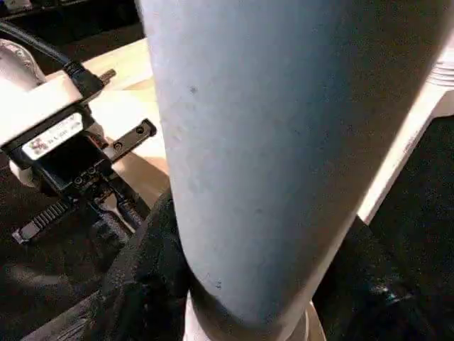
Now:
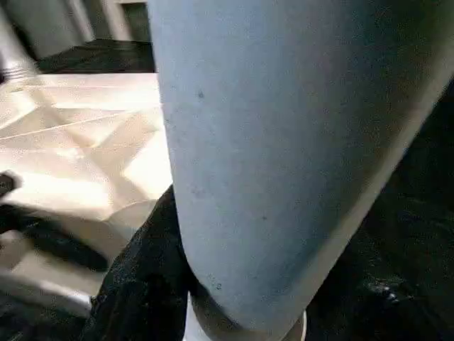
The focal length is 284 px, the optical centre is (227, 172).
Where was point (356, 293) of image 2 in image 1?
on the gripper
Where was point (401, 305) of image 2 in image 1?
on the gripper
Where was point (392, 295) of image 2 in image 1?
on the gripper
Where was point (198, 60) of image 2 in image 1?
moved
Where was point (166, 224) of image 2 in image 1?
on the gripper
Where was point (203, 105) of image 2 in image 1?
moved
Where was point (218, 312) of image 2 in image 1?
on the gripper
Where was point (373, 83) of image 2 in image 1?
on the gripper
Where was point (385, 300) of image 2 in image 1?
on the gripper
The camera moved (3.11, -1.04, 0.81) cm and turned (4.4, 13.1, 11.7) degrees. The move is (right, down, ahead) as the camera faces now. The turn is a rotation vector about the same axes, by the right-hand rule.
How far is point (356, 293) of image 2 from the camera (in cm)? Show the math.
Match in image 1: it moves with the camera, so can't triangulate
Depth ≈ 7.1 cm
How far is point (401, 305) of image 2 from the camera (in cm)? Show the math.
Match in image 1: it moves with the camera, so can't triangulate
Depth ≈ 6.1 cm
